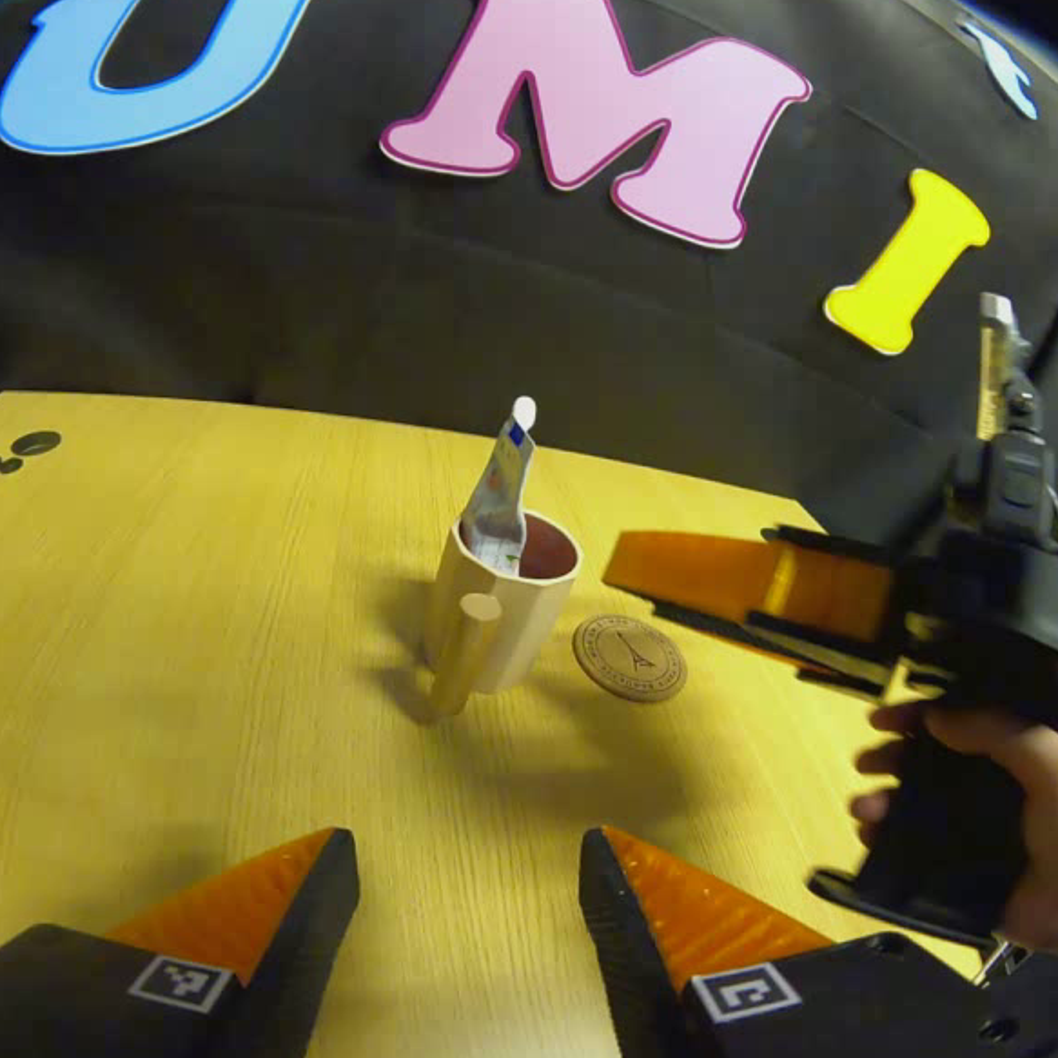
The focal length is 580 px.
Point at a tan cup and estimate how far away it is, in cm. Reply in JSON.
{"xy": [534, 590], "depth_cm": 30.1}
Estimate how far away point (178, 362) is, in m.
0.499
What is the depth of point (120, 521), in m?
0.384
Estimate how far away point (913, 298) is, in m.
0.462
